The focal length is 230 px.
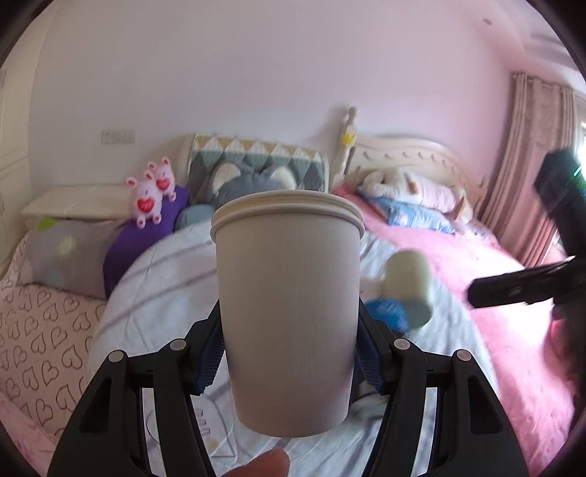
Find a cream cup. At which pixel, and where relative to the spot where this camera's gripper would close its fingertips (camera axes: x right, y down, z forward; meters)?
[407, 281], offset (0.157, 0.017, 0.135)

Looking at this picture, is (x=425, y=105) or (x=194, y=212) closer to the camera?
(x=194, y=212)

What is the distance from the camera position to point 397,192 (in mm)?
1146

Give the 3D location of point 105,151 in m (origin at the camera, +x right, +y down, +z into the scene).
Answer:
(-1.093, -0.539, 0.937)

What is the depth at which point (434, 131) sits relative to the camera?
4.160ft

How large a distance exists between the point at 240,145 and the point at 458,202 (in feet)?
5.14

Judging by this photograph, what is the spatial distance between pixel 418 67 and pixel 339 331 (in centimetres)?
174.8

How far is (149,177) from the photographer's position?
1.931 feet

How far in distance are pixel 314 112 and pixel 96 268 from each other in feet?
4.25

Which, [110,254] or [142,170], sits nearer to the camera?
[110,254]

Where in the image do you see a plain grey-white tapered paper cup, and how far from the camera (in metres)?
(288,312), 0.072 metres

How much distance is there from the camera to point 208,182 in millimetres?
922

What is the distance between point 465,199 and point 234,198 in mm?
1661

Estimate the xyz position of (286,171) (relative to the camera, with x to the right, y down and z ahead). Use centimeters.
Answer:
(-0.7, -32.0, 99.6)

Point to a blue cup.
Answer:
[386, 316]

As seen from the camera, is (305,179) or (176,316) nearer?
(176,316)

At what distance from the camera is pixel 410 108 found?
115.9cm

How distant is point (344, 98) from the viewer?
1.09 meters

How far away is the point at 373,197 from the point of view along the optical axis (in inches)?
46.24

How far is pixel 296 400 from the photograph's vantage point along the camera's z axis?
68mm
